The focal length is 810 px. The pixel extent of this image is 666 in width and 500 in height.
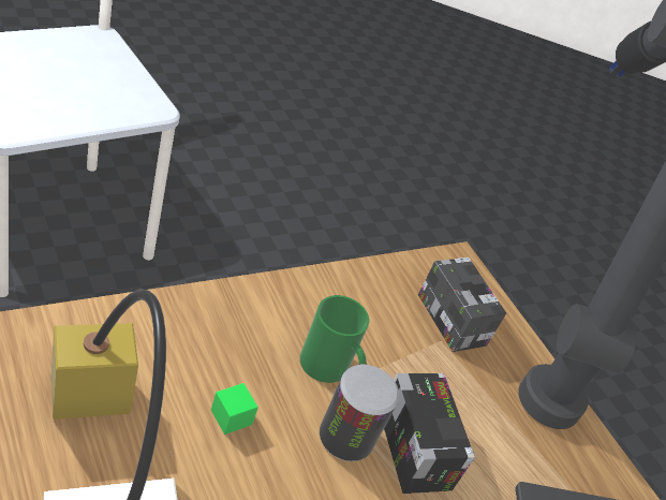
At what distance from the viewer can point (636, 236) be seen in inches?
39.89

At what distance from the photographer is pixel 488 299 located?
3.943 feet

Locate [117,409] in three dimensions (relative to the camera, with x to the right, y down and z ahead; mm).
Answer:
(-259, 191, 979)

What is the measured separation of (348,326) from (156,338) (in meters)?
0.405

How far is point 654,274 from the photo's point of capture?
3.364ft

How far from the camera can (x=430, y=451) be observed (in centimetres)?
97.5

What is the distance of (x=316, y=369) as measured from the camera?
1.096 m

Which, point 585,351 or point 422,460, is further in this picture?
point 585,351

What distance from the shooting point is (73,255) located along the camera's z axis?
6.897 ft

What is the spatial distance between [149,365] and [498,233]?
179.5 centimetres

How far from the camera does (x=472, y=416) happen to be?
3.725ft

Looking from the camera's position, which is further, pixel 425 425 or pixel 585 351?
pixel 585 351

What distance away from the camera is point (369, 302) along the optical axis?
49.02 inches

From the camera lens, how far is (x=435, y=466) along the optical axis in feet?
3.218

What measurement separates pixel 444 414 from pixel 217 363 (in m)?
0.306

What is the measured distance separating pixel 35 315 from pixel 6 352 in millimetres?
68

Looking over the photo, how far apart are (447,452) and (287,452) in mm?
197

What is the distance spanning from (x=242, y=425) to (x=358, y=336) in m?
0.185

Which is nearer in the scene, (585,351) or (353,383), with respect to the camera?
(353,383)

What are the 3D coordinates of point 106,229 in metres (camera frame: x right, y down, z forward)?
(-0.612, -0.057, 2.203)

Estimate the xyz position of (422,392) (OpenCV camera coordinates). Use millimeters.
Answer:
(113, 181, 1037)
